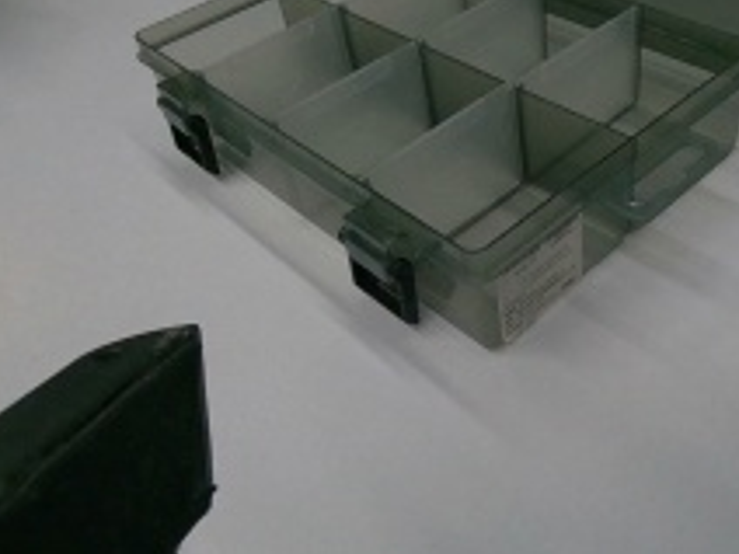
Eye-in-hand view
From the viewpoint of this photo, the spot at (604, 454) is 18.4 cm away.
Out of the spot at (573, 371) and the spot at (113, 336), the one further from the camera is the spot at (113, 336).
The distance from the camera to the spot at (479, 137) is 23.9 cm.
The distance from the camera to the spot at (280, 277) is 26.2 cm.
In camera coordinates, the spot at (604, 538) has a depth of 17.0 cm.
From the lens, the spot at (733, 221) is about 23.1 cm away.
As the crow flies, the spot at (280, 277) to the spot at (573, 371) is 10.5 cm.
